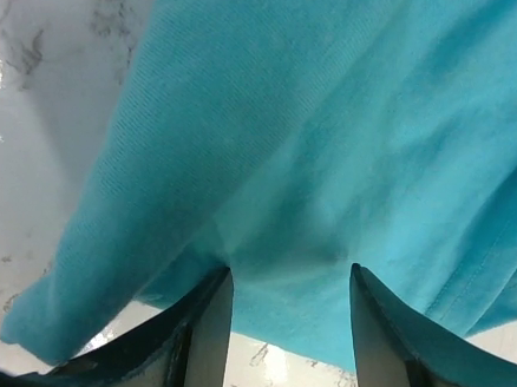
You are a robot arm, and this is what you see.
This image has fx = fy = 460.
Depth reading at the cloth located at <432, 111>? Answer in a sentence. I'd estimate 14.3 cm.
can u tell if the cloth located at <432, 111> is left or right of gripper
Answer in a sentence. Pretty sure it's right.
